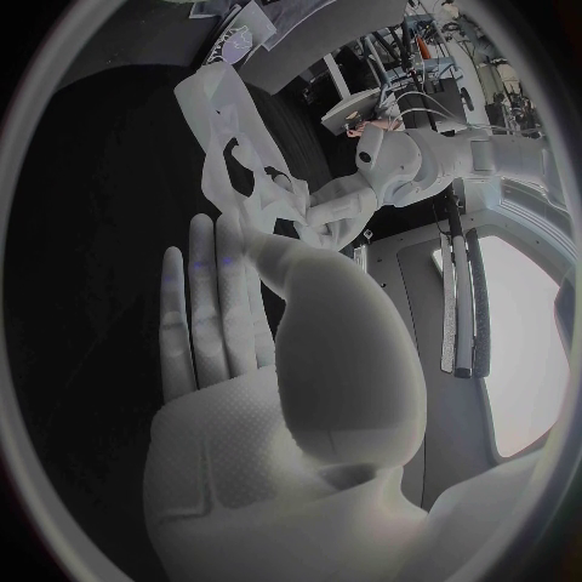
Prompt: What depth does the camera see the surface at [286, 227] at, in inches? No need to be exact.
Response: 38 inches.

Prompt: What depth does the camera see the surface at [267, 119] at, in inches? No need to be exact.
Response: 37 inches.

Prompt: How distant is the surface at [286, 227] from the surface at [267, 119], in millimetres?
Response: 705 millimetres.

